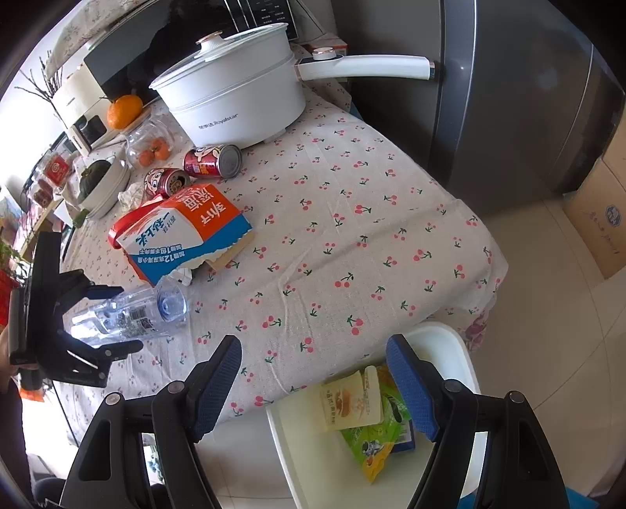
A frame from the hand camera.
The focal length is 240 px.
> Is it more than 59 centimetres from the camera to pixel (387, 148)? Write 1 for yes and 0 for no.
0
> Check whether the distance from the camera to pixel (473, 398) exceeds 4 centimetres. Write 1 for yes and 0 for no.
1
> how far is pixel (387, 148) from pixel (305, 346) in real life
Around 26.1 centimetres
